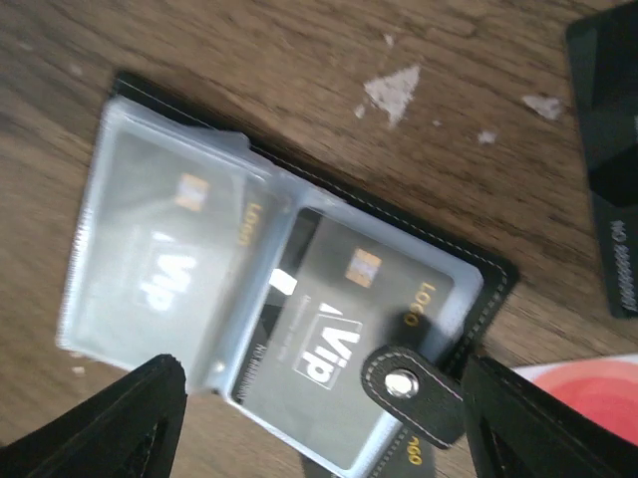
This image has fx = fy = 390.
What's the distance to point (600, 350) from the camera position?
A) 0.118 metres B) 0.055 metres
A)
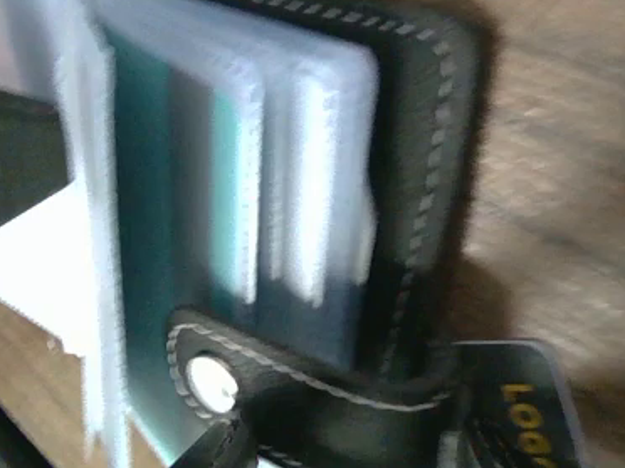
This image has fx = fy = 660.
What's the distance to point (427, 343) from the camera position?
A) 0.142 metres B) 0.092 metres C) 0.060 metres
B)
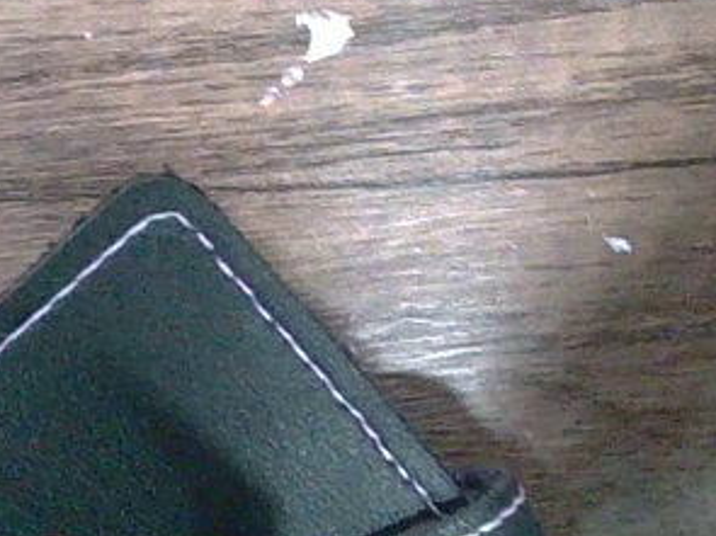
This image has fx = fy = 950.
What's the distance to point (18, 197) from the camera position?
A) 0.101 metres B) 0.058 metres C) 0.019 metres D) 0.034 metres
A)
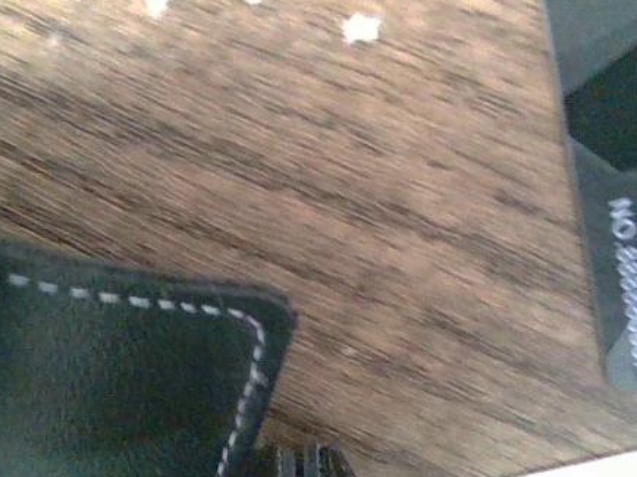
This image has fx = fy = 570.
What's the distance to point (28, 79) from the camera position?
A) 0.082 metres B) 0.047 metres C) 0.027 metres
A)
